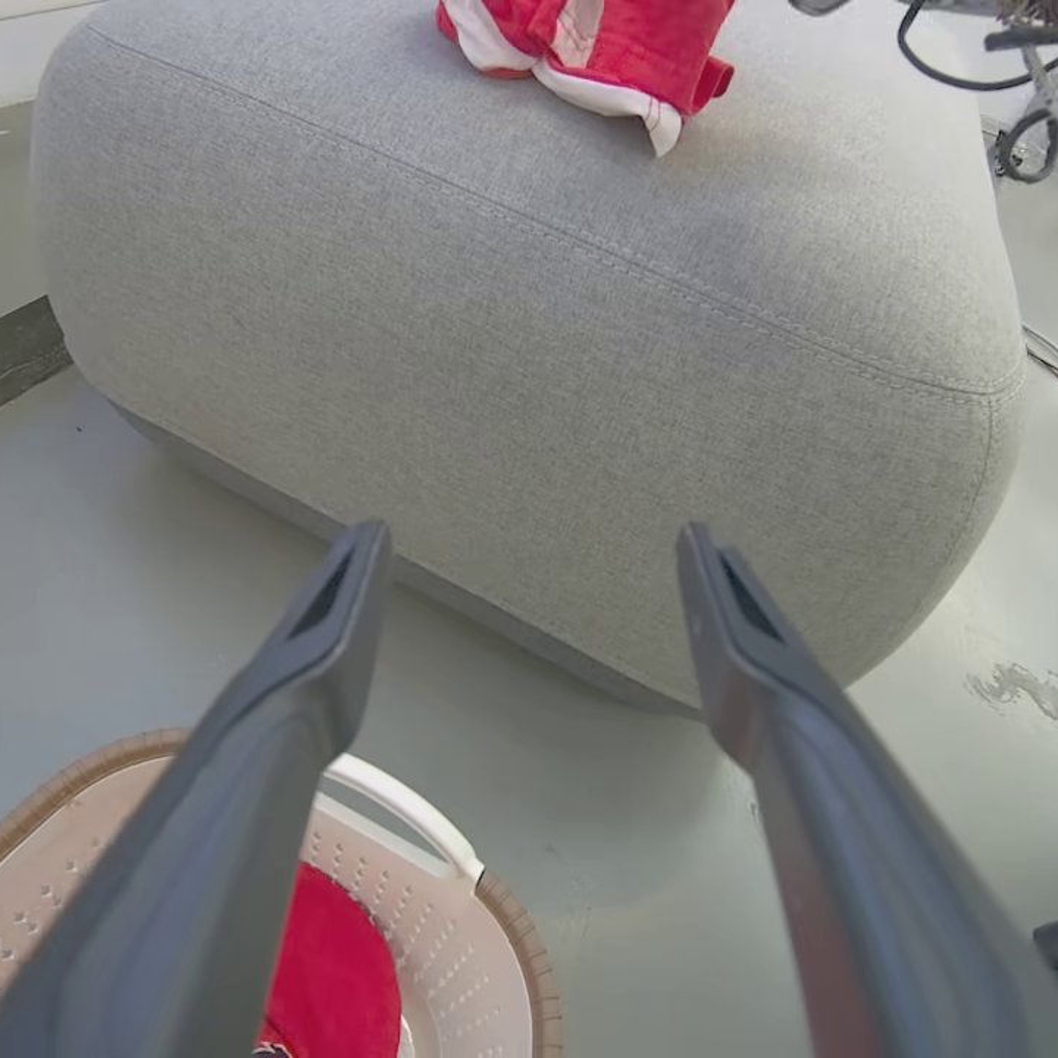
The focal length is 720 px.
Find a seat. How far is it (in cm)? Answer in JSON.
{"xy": [523, 293], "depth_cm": 30.6}
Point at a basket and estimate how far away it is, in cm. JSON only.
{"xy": [438, 941], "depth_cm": 31.9}
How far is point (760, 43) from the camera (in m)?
0.448
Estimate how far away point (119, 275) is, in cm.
37.9
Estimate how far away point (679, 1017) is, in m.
0.393
